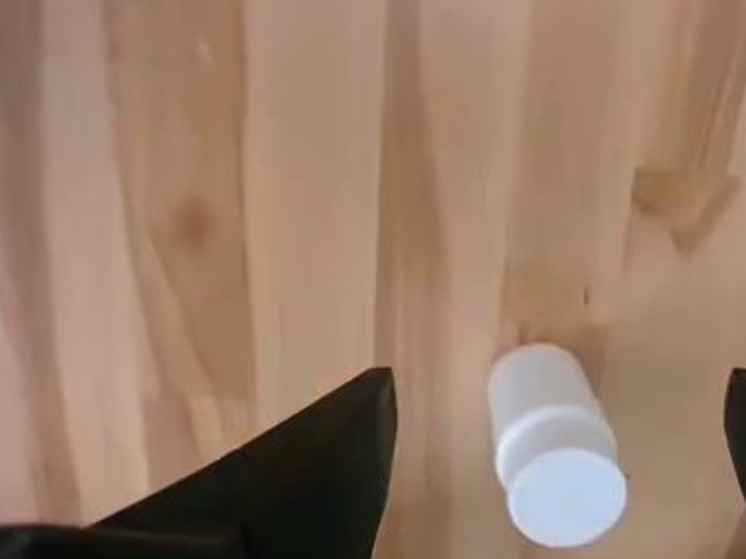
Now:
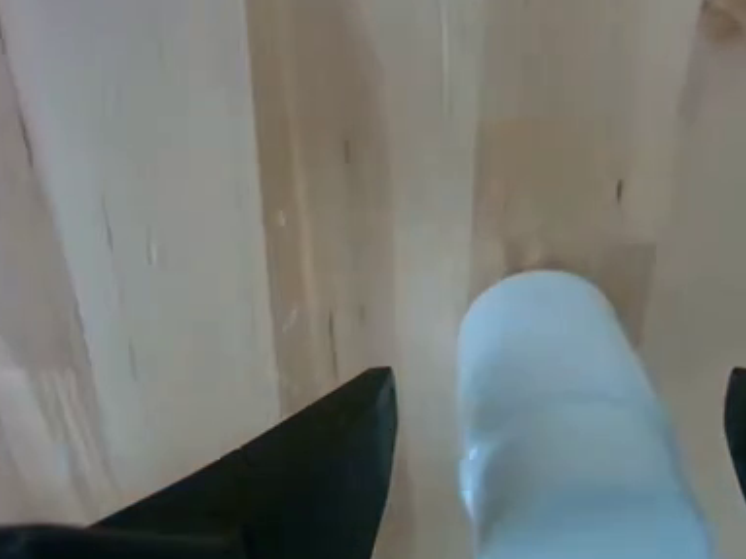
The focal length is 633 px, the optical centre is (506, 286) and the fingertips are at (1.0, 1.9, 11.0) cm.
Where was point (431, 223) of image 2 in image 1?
[473, 311]
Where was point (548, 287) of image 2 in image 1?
[542, 352]
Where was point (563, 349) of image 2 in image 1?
[554, 391]
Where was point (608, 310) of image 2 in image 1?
[580, 369]
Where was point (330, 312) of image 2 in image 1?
[409, 365]
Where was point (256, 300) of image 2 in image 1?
[365, 356]
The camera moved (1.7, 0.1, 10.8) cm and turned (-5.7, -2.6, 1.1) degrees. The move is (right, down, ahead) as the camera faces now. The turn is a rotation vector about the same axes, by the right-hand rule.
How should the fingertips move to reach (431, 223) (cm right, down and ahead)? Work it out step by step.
In image 1: (473, 311)
Lens distortion: small
Without the rotation = (473, 311) rotated by (5.7, 2.6, -1.1) degrees = (502, 248)
Disparity in x = 502 − 431 = 71 px
Pixels from centre = 502 − 506 = -4 px
Depth = (focal length × move right − pixels from centre × move ahead) ÷ disparity = (633 × 1.7 − (-4) × 10.8) ÷ 71 = (1076.1 − (-43.2)) ÷ 71 = 1119.3 ÷ 71 = 15.8 cm
Right of the camera = (x − centre x) × depth ÷ focal length = (431 − 506) × 15.8 ÷ 633 = -1.9 cm
Down from the camera = (y − centre y) × depth ÷ focal length = (223 − 286) × 15.8 ÷ 633 = -1.6 cm
From the fingertips = (right, down, depth) − fingertips = (-1.9, -1.6, 15.8) − (1.0, 1.9, 11.0) = (-2.9, -3.5, 4.8) cm
Between the fingers? no
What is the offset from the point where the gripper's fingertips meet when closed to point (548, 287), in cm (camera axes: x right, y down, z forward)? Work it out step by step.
In image 1: (542, 352)
Lens distortion: small
Without the rotation = (542, 352) rotated by (5.7, 2.6, -1.1) degrees = (571, 288)
Disparity in x = 571 − 548 = 23 px
Pixels from centre = 571 − 506 = 65 px
Depth = (focal length × move right − pixels from centre × move ahead) ÷ disparity = (633 × 1.7 − 65 × 10.8) ÷ 23 = (1076.1 − 702) ÷ 23 = 374.1 ÷ 23 = 16.3 cm
Right of the camera = (x − centre x) × depth ÷ focal length = (548 − 506) × 16.3 ÷ 633 = 1.1 cm
Down from the camera = (y − centre y) × depth ÷ focal length = (287 − 286) × 16.3 ÷ 633 = 0.0 cm
From the fingertips = (right, down, depth) − fingertips = (1.1, 0.0, 16.3) − (1.0, 1.9, 11.0) = (0.1, -1.9, 5.3) cm
Between the fingers? no
